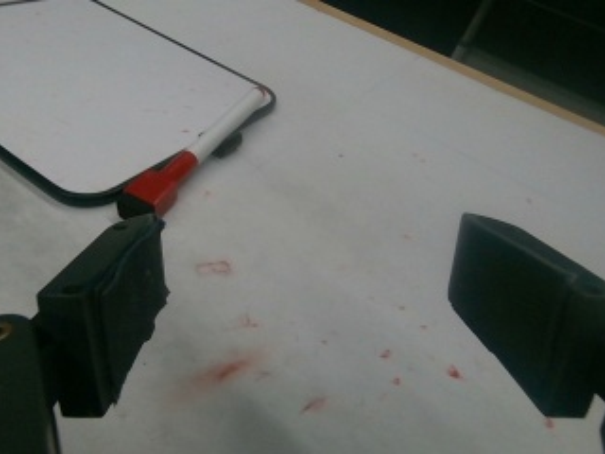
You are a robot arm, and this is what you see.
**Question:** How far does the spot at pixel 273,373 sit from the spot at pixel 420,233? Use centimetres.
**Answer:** around 11.5 cm

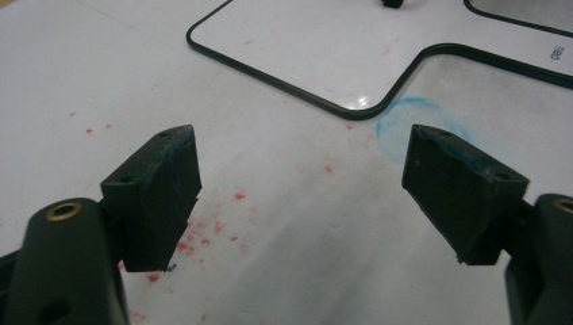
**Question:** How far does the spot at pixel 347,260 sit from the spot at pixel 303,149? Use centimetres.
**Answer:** around 6.0 cm

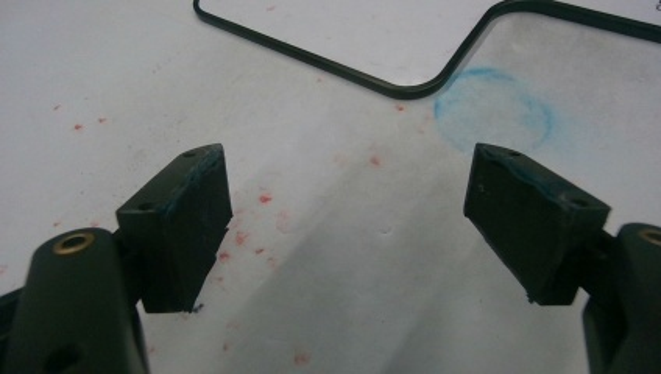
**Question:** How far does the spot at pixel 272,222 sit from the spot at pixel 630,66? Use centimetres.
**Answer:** around 16.2 cm

